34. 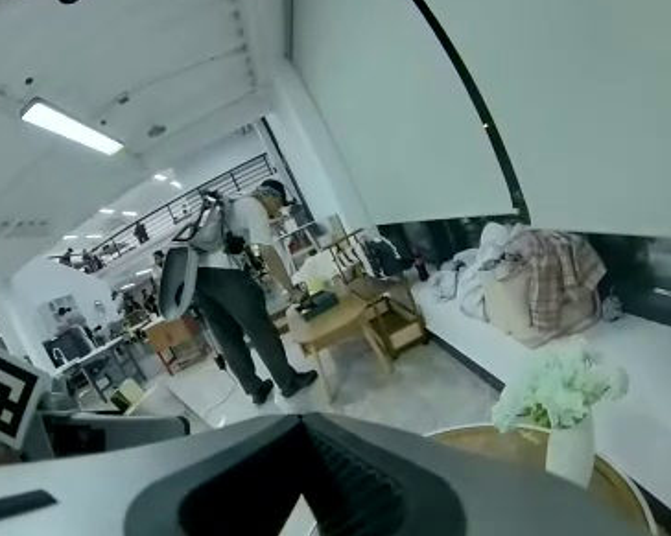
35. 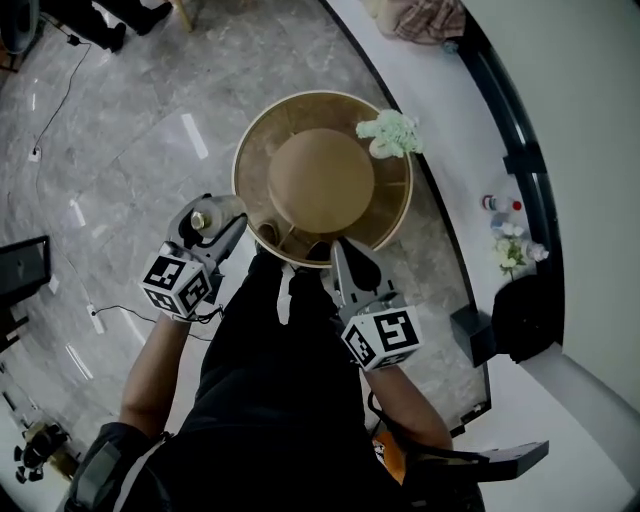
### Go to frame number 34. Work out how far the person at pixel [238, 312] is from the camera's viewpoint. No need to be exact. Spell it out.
One hundred sixty-nine centimetres

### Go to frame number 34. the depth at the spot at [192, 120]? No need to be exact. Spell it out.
Three hundred eight centimetres

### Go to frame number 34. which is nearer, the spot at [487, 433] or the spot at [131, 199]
The spot at [487, 433]

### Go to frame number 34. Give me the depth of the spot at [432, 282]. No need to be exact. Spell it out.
One hundred fifty-one centimetres

